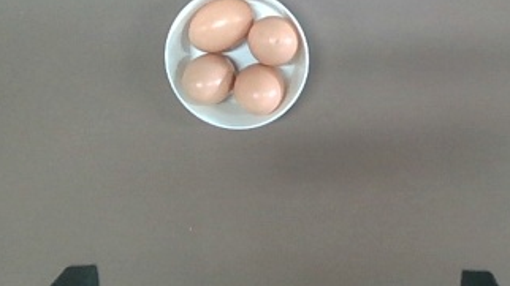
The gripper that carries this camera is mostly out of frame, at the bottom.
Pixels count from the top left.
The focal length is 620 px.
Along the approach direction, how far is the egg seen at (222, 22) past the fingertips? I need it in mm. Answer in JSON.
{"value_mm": 351}

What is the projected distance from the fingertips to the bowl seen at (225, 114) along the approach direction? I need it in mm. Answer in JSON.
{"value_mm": 356}

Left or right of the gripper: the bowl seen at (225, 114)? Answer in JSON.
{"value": "left"}

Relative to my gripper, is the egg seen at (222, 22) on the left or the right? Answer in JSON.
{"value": "left"}

